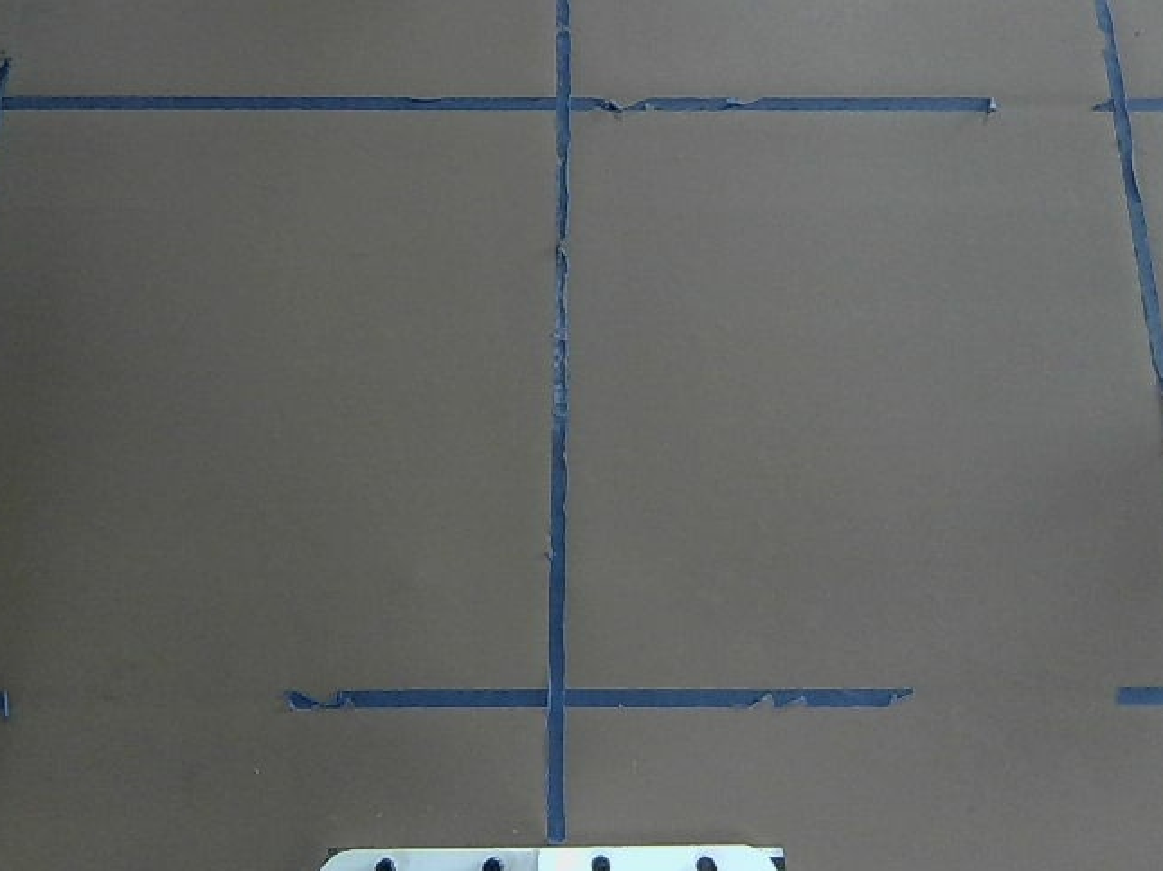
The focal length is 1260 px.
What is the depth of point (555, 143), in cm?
89.0
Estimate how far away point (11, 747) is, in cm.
74.1
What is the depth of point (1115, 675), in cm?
76.3
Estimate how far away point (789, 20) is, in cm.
92.4
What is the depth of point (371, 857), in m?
0.71
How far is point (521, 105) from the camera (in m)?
0.90
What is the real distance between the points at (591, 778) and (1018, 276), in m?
0.43
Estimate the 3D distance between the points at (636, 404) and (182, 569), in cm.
30.2
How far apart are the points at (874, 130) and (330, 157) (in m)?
0.38
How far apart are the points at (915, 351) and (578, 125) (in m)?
0.28
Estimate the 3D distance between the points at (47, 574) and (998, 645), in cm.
58.6
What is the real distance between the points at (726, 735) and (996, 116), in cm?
46.2
